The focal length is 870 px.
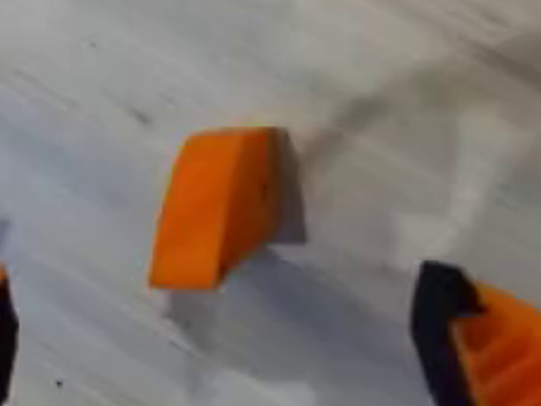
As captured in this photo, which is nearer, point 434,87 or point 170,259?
point 170,259

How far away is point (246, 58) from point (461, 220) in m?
0.095

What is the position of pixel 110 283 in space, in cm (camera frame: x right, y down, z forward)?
(-6.3, 3.1, 33.9)

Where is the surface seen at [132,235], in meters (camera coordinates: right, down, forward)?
(-0.054, 0.012, 0.334)

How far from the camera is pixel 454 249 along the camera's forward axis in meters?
0.311

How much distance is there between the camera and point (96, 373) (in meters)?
0.346

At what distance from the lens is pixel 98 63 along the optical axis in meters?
0.327

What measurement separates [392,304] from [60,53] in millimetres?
155

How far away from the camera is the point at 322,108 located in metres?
0.313

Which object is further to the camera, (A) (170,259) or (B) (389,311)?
(B) (389,311)

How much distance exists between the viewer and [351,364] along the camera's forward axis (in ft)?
1.063

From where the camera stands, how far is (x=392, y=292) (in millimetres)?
317

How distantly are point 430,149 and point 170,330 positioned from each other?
11.9 centimetres

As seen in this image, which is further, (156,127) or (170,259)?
(156,127)

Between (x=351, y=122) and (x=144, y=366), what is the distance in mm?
125

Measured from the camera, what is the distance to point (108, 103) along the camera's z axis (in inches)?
12.92

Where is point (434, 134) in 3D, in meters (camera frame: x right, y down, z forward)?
(0.056, -0.023, 0.307)

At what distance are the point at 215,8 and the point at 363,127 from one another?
6.8cm

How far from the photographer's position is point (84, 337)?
1.131 feet

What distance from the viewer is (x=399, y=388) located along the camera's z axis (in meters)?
0.322
